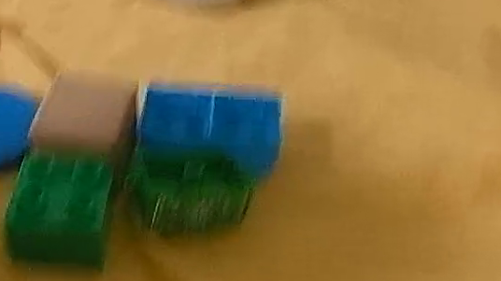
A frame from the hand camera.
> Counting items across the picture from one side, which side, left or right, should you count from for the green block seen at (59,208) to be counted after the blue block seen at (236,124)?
right
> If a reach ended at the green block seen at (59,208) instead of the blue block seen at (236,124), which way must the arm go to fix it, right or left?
right
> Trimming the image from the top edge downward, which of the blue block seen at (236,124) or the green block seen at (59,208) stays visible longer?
the green block
